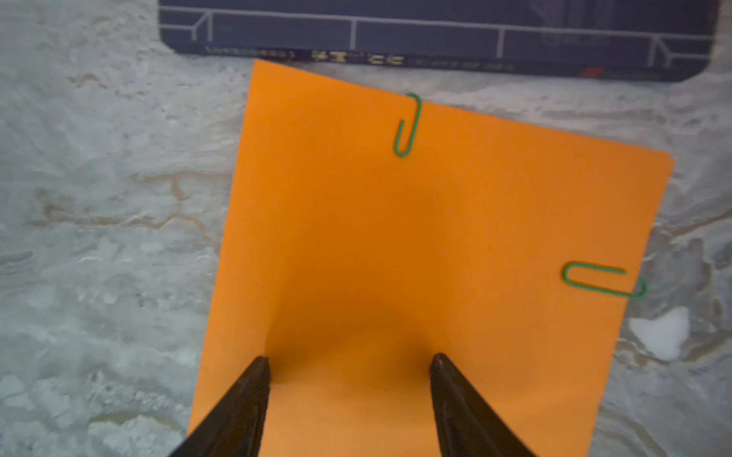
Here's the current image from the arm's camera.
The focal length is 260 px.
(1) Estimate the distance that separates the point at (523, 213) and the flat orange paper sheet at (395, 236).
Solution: Estimated: 1.8 inches.
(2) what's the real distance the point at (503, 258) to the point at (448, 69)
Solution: About 2.6 inches, straight-line.
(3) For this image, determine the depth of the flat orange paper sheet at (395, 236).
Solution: Depth: 3.6 inches.
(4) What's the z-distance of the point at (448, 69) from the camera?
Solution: About 3.6 inches.
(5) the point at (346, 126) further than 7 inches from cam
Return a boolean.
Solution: false
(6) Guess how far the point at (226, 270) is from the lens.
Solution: Close to 3.7 inches.
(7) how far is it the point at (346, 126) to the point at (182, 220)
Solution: About 2.7 inches.
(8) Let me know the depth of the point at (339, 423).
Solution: Approximately 3.7 inches.
